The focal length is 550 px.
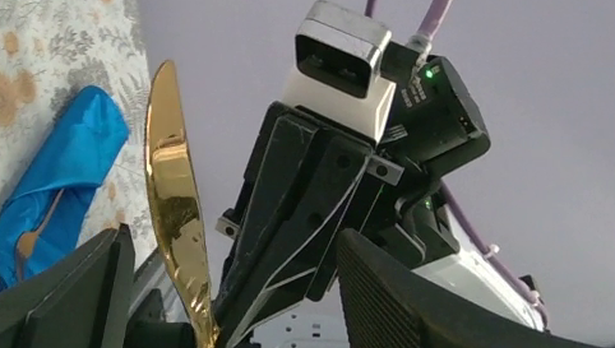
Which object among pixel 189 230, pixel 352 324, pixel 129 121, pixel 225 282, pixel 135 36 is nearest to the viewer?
pixel 352 324

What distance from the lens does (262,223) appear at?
27.8cm

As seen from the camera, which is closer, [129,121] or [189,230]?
[189,230]

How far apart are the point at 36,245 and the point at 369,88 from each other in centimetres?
30.7

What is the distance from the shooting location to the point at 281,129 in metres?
0.286

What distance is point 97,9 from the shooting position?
616mm

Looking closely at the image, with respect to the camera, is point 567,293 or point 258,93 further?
point 567,293

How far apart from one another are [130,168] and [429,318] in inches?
24.87

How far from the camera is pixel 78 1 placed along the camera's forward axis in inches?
22.36

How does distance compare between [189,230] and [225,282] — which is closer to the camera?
[189,230]

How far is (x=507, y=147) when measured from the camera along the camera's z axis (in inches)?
33.73

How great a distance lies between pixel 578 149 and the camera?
2.818 feet

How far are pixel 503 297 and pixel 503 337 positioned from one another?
442 millimetres

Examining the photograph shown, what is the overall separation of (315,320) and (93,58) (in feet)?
1.256

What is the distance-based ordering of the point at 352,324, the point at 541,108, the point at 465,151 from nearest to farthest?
the point at 352,324, the point at 465,151, the point at 541,108

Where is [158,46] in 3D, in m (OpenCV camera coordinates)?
(-0.232, -0.198, 0.825)

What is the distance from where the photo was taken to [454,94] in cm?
34.9

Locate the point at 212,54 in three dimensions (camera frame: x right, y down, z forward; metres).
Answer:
(-0.149, -0.186, 0.835)

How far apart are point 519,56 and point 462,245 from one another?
471 mm

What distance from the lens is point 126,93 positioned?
0.680m

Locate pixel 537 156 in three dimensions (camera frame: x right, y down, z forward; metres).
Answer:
(0.338, -0.027, 0.864)

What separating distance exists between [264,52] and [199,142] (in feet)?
0.579

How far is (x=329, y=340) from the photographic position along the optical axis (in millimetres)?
597
